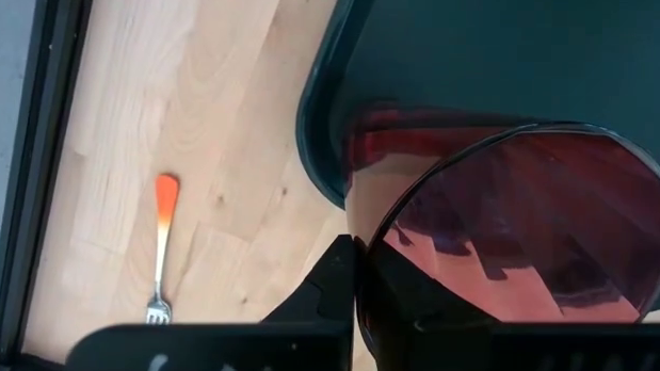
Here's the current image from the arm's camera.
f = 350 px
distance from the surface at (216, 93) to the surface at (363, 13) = 11 centimetres
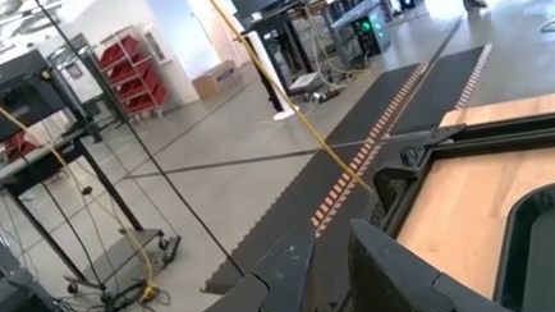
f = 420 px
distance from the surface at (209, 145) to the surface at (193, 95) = 181 centimetres
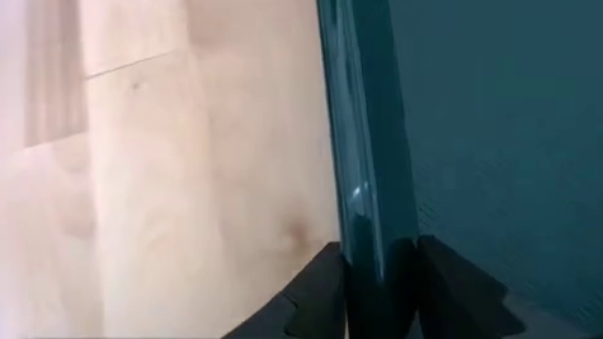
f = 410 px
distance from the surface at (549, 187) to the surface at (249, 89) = 10 centimetres
